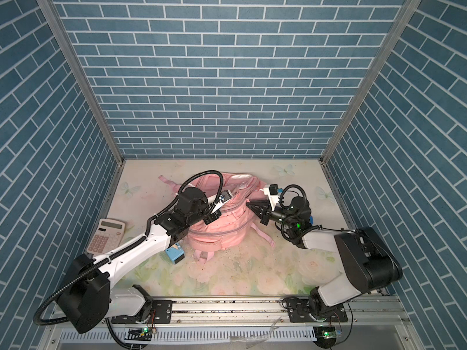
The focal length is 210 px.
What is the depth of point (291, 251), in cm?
89.9
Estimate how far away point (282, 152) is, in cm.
125.5
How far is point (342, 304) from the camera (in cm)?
76.4
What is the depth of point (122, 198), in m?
1.08
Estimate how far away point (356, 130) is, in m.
1.01
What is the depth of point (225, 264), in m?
0.86
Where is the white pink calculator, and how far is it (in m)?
(108, 234), 0.918 m
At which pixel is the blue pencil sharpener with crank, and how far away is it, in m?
(176, 253), 0.826 m
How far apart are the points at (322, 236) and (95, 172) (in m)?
0.98
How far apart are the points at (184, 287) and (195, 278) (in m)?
0.05
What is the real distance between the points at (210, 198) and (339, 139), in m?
0.85
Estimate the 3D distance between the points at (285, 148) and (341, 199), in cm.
39.7
